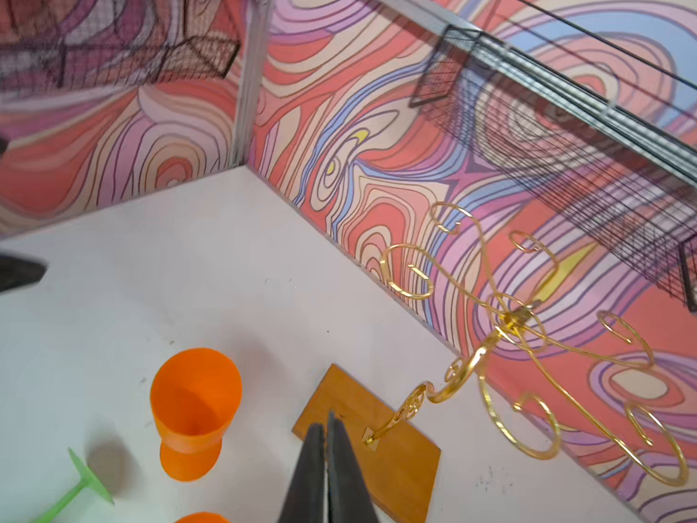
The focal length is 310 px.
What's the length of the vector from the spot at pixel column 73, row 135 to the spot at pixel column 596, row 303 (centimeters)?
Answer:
95.1
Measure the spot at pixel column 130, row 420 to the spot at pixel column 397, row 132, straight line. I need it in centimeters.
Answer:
62.7
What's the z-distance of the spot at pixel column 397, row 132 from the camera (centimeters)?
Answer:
63.4
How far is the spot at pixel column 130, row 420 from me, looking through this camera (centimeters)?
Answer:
39.3
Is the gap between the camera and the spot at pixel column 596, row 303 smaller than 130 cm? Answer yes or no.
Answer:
yes
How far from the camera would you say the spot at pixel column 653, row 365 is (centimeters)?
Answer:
55.4
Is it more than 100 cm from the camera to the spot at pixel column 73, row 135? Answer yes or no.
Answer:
no
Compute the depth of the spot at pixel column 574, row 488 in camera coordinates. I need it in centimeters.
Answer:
60.3
